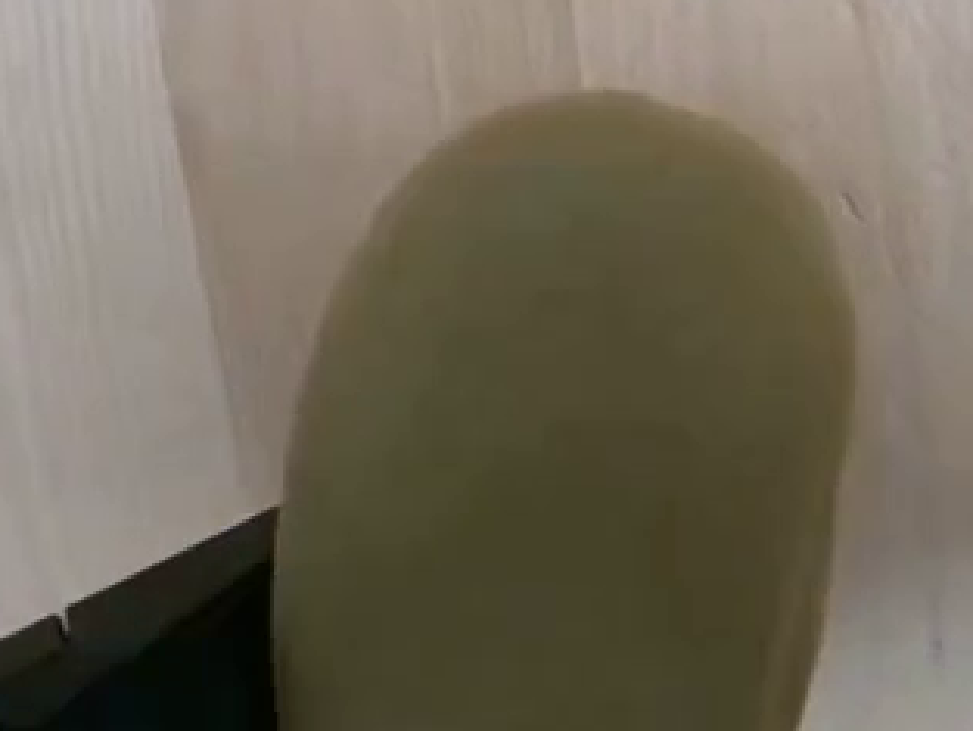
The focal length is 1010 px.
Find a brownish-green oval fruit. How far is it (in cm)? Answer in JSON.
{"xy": [557, 493], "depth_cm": 7.7}
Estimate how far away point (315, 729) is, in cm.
7.8
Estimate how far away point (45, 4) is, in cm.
10.6
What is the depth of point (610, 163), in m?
0.082
